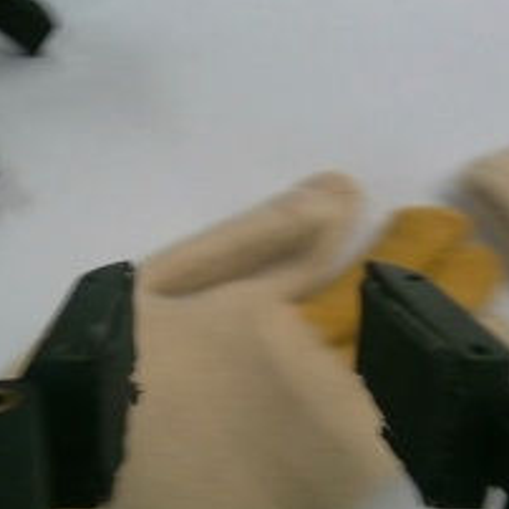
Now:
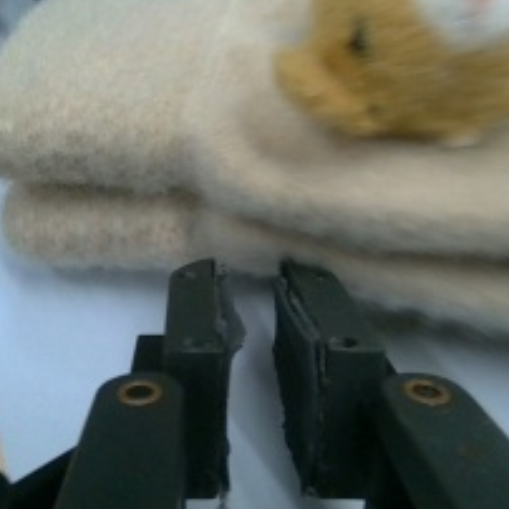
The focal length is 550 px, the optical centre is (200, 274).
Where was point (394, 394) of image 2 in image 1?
on the gripper
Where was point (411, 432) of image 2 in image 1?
on the gripper
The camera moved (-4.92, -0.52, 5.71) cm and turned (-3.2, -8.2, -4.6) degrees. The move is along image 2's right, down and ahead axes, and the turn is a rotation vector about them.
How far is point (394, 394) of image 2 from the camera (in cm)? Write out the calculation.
Match in image 1: it moves with the camera, so can't triangulate
Estimated depth ≈ 6.8 cm
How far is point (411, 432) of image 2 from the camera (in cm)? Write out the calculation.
Match in image 1: it moves with the camera, so can't triangulate
Estimated depth ≈ 6.1 cm
